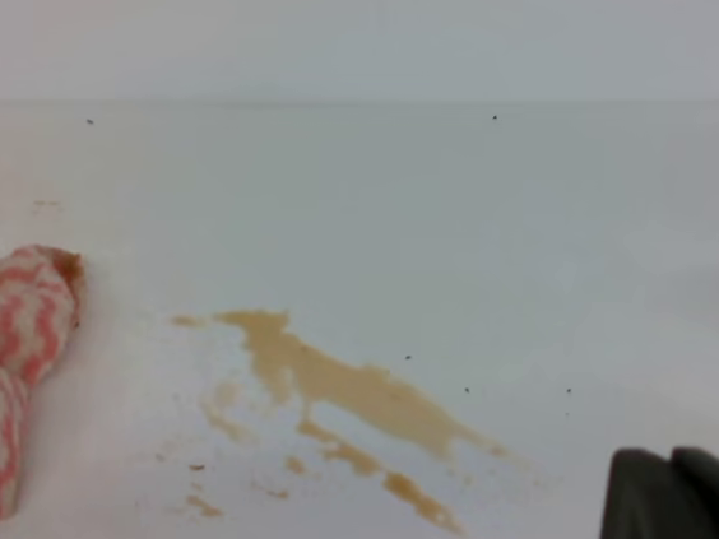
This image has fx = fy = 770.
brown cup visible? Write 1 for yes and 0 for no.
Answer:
0
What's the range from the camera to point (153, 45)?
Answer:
57.2 cm
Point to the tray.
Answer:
The camera can't see the tray from here.
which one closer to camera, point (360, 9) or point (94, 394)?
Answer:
point (94, 394)
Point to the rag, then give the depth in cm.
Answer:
(9, 372), 30.2 cm
